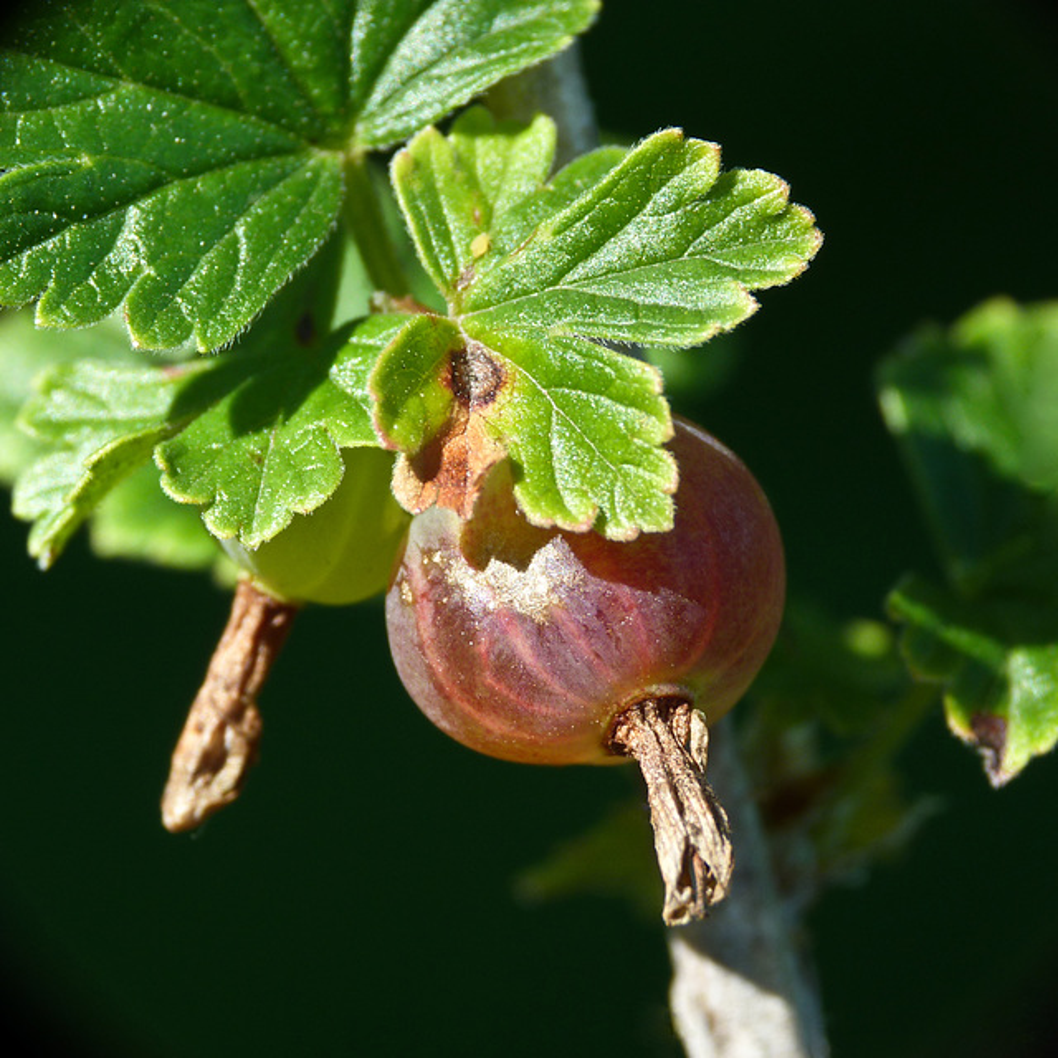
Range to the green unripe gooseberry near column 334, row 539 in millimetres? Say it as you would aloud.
Sixty-five millimetres.
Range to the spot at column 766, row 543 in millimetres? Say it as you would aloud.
Sixty-two millimetres.
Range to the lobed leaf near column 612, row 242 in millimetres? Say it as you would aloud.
Sixty-two millimetres.
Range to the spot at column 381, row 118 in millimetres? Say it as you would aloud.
Sixty-nine millimetres.
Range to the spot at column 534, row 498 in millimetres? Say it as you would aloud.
Fifty-eight millimetres.
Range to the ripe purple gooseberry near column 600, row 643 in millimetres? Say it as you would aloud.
Sixty millimetres.
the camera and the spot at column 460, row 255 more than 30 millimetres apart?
Yes.
